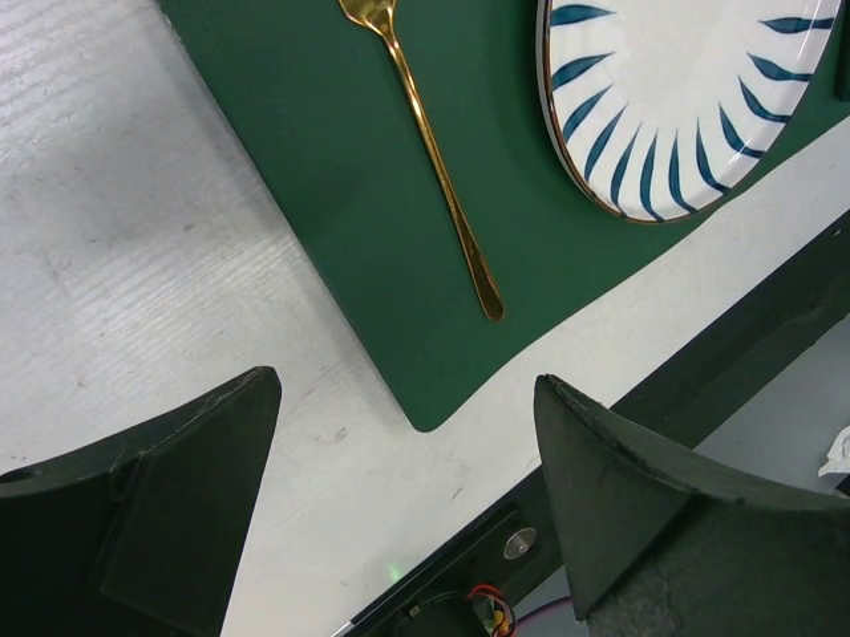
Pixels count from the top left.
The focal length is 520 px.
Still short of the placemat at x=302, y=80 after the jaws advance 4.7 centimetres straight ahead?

Yep.

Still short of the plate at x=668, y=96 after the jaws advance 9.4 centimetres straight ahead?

Yep.

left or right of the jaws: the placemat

Pretty sure it's left.

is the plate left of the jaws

Nope.

